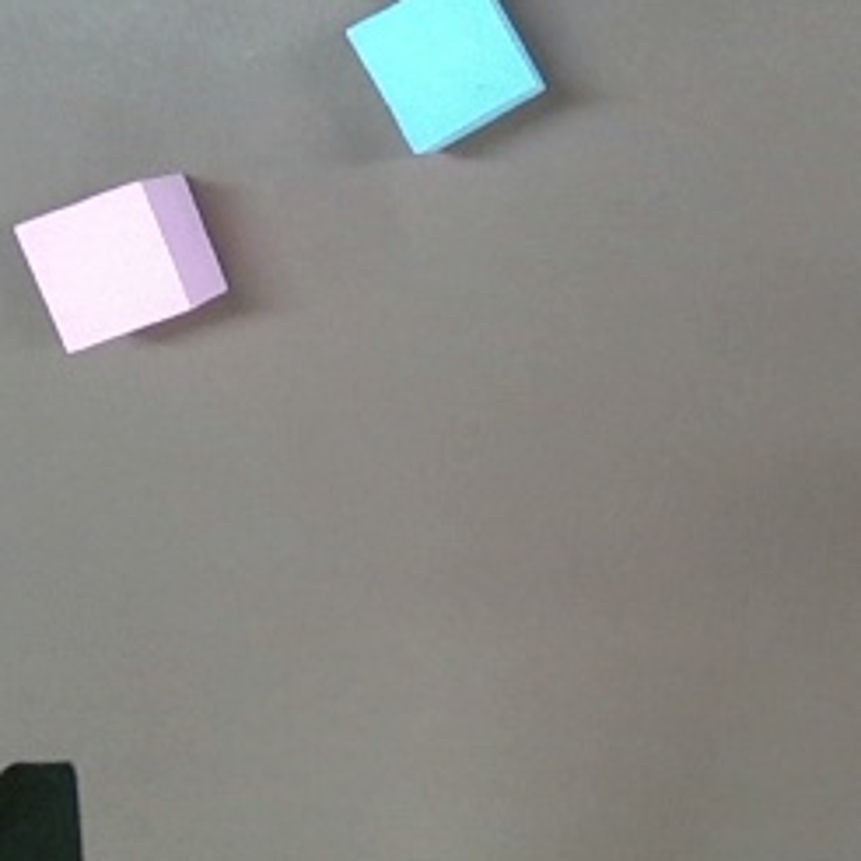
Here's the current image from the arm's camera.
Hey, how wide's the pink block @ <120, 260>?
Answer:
Just about 7.7 cm.
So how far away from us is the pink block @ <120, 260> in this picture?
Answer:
Approximately 58.5 cm.
